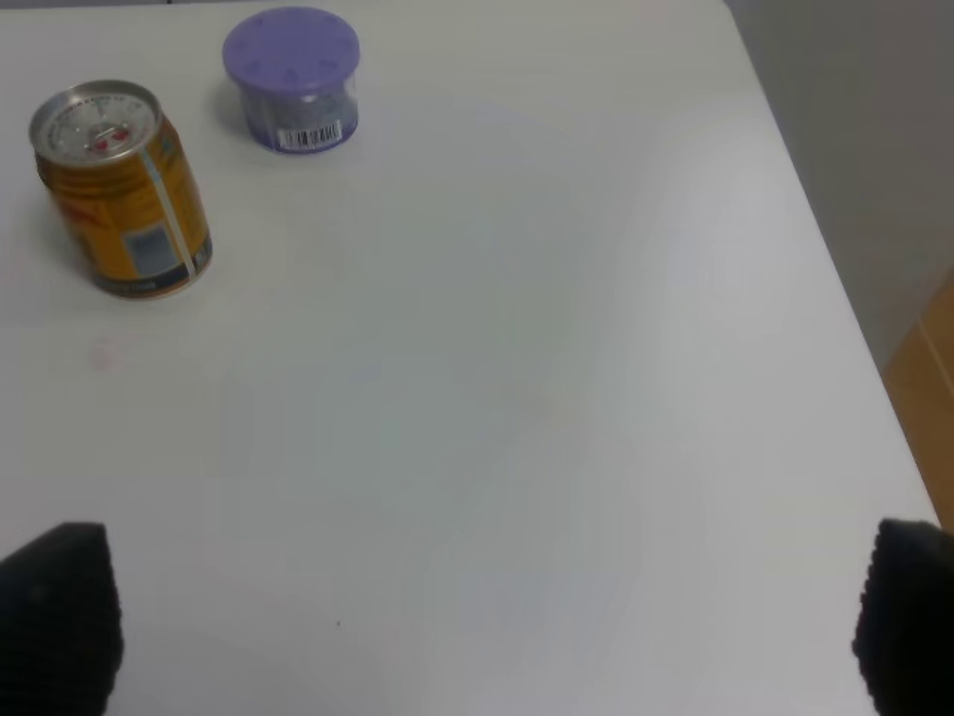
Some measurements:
How far should the jaws open to grab the gold can? Answer in a sentence. -> The real-world width of the gold can is close to 6.5 cm.
